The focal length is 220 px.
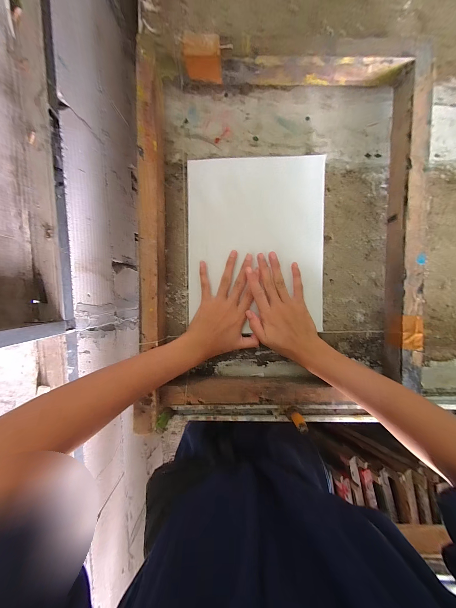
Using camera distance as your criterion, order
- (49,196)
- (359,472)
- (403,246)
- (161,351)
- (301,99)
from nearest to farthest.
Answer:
(161,351)
(403,246)
(301,99)
(49,196)
(359,472)

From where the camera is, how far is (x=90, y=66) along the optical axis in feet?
2.308

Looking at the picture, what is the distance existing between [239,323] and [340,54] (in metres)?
0.393

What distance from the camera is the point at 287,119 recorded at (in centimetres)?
34.1

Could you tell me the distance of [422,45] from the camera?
291 mm

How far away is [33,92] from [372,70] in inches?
29.56

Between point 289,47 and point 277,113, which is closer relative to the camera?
point 289,47

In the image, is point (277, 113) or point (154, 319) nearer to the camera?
point (154, 319)

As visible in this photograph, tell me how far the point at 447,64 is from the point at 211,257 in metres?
0.481

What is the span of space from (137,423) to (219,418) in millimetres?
116

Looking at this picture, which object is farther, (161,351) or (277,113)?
(277,113)

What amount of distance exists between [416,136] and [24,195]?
0.804 meters

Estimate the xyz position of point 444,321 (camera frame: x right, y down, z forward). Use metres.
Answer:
(0.357, 0.028, 0.357)

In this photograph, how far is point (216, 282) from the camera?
337 mm

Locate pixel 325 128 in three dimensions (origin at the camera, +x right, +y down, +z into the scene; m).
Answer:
(0.155, -0.280, 0.344)

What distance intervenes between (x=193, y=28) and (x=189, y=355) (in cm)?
50.7

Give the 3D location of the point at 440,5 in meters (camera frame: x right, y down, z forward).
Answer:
(0.330, -0.462, 0.334)

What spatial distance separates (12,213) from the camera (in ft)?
1.659

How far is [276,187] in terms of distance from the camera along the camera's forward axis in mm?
338

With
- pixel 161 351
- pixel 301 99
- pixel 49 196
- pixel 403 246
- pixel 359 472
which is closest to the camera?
pixel 161 351

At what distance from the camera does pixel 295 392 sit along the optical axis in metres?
0.309

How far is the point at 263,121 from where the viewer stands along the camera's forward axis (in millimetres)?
342

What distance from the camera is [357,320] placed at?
1.167 feet
